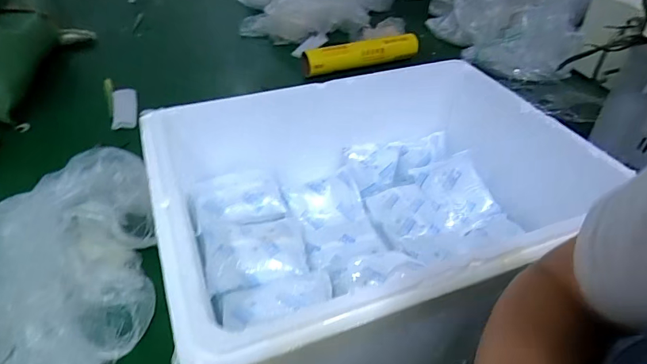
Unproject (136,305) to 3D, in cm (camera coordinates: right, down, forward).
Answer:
(-32.7, 21.6, 69.0)

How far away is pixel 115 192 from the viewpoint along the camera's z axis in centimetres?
84.4

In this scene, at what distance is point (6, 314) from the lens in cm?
63.3

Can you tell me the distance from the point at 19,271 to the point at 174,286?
465 millimetres

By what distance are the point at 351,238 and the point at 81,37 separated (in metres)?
1.476

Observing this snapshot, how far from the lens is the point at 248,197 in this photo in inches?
25.90

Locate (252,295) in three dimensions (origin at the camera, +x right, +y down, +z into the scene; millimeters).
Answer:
(-94, 151, 529)

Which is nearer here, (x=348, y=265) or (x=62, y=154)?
(x=348, y=265)

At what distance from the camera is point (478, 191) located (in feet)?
2.447

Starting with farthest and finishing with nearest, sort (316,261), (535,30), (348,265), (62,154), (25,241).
(535,30) > (62,154) > (25,241) > (316,261) > (348,265)

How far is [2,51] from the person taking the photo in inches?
45.49

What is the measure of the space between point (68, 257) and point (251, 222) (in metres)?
0.326

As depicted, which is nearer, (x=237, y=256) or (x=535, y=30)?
(x=237, y=256)

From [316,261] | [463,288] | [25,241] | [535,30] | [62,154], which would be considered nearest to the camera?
[463,288]

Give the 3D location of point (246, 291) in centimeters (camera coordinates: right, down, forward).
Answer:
(-10.5, 15.0, 54.4)

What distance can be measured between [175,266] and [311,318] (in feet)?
0.505

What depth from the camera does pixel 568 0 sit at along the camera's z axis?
1.428 metres

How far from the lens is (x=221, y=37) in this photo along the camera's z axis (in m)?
1.809

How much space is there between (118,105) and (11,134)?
277 mm

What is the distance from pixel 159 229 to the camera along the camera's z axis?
0.448m

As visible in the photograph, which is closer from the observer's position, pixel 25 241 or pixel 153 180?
pixel 153 180

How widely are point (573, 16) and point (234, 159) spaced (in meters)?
1.297

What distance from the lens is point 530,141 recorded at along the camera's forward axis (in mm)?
698
